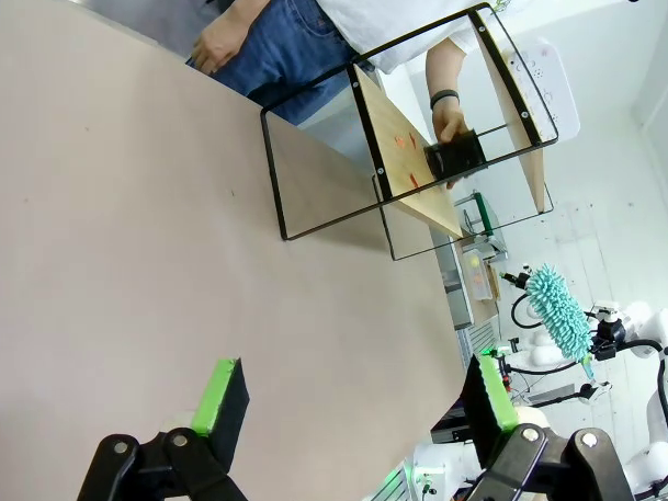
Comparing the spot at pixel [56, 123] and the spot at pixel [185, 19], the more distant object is the spot at pixel [185, 19].
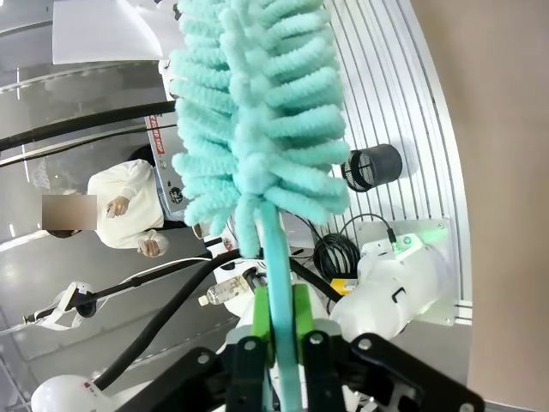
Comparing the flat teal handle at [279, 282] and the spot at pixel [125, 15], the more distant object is the spot at pixel [125, 15].
